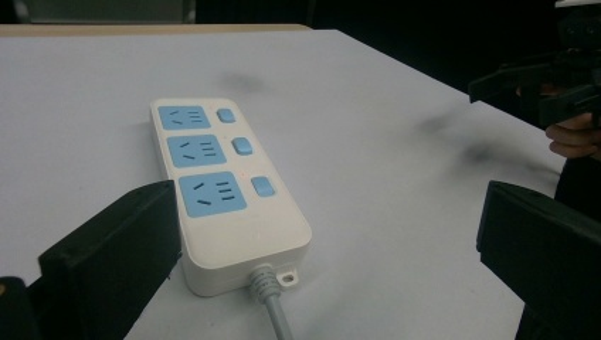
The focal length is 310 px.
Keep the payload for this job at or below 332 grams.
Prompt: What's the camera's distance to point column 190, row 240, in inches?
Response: 6.2 inches.

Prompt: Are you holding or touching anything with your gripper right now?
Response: No, my gripper's jaws are open and not holding anything.

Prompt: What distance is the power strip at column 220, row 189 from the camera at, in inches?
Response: 7.4 inches.

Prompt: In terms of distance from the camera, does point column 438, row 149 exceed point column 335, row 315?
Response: Yes.

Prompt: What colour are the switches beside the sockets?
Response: Light blue.

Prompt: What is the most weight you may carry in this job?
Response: I may carry at most 332 grams.

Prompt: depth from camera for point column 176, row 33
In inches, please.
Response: 17.2 inches.

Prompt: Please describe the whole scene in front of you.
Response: A white power strip with three light blue socket panels and matching switches lies on a pale tabletop, with its grey cable running towards me. My dark gripper jaws are open on either side of the view. At the right edge, part of someone's hand and a dark device can be seen against a dark background.

